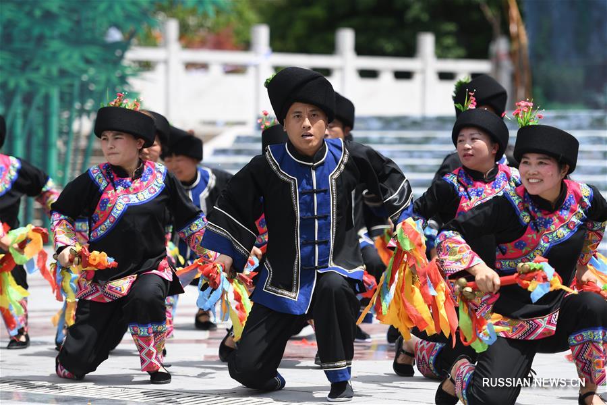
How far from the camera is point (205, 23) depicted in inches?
2630

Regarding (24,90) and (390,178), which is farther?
(24,90)

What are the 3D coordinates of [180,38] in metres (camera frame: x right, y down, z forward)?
(-3.79, -5.03, 68.62)

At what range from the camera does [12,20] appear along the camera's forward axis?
110 feet

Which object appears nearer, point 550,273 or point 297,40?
point 550,273

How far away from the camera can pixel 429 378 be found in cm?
1323

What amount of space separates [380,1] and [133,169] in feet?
139

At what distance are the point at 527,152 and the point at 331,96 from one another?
145cm

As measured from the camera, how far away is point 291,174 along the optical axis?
466 inches

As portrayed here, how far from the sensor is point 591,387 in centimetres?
1079

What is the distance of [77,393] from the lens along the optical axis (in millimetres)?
11852

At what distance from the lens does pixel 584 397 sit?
35.5 feet

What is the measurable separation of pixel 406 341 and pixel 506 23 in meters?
41.1

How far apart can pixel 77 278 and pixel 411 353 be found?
204 centimetres

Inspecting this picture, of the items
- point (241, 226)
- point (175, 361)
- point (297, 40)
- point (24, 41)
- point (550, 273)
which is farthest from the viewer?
point (297, 40)

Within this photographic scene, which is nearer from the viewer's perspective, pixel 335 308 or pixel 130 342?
pixel 335 308

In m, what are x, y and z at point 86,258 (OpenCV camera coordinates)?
(-1.23, 0.32, 12.66)

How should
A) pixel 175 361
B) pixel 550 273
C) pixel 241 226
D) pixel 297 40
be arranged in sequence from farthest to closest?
pixel 297 40 > pixel 175 361 > pixel 241 226 > pixel 550 273

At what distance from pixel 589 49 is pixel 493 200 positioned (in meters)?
27.0

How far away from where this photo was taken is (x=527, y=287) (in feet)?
33.8

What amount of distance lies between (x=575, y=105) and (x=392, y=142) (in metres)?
4.88

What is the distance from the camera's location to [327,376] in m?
11.6

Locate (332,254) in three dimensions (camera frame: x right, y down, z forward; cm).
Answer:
(16, 28, 1184)
